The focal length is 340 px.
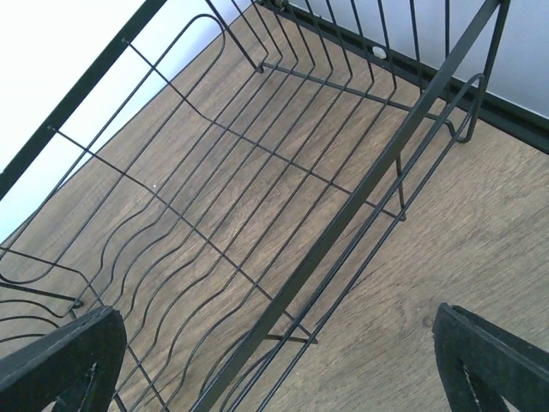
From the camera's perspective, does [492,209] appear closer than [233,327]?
Yes

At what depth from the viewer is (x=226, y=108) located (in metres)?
0.46

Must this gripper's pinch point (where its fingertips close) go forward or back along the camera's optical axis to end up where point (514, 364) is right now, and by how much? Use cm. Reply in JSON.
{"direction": "back", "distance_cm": 3.2}

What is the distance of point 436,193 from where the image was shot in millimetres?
289

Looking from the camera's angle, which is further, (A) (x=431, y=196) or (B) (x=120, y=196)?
(B) (x=120, y=196)

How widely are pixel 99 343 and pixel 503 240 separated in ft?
0.91

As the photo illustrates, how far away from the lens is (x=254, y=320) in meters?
0.31

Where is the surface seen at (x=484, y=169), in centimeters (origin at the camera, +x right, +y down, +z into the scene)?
(17.7, -3.1, 27.8)

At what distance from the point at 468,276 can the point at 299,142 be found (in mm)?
213

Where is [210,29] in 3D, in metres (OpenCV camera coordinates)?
(-0.106, -0.301, 0.568)

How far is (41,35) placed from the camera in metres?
0.45

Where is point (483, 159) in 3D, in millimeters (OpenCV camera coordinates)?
(179, -40, 282)

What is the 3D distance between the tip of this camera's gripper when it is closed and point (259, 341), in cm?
6.3

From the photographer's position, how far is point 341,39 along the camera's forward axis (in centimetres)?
39.0

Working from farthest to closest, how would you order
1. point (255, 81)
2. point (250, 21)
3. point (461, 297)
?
point (250, 21)
point (255, 81)
point (461, 297)

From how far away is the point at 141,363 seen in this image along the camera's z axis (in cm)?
34.6

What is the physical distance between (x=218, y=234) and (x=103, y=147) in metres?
0.32

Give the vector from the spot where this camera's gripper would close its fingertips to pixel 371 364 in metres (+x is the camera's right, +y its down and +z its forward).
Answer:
(0.074, 0.088, 0.161)

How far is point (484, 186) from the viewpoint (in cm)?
27.3

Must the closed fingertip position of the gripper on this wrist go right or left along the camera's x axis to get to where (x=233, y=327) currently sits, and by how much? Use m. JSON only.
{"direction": "left", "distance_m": 0.039}

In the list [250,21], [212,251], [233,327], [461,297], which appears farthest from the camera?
[250,21]

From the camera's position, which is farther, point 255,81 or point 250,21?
point 250,21

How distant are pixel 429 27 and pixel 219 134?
26.9 centimetres

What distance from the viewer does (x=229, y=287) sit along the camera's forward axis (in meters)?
0.34

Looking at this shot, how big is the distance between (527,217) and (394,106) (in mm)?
160

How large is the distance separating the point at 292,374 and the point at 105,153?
0.45 metres

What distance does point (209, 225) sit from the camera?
1.257 ft
